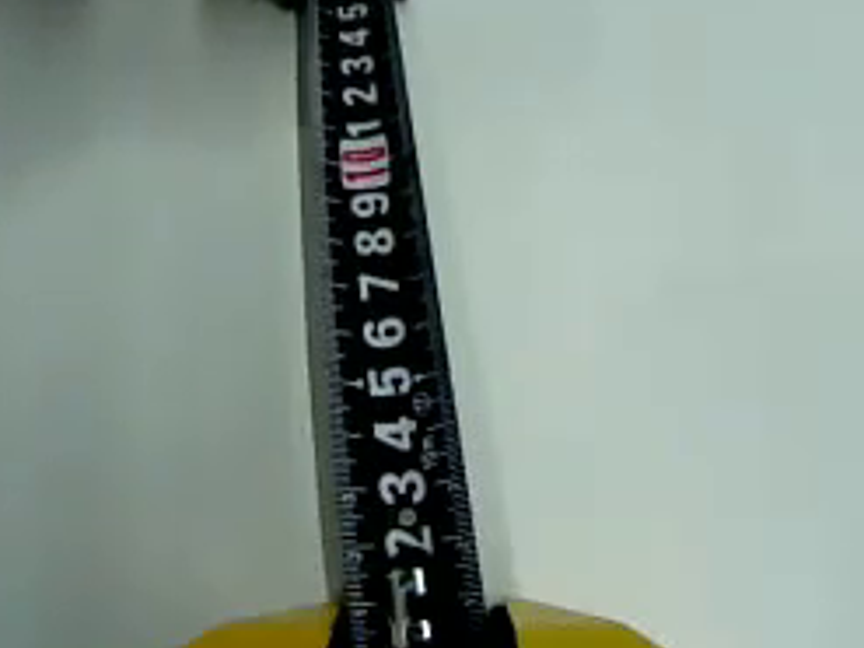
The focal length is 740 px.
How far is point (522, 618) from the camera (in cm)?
9.8
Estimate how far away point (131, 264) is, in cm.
16.3
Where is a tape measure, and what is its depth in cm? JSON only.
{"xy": [397, 499], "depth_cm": 12.3}
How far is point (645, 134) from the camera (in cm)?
17.6
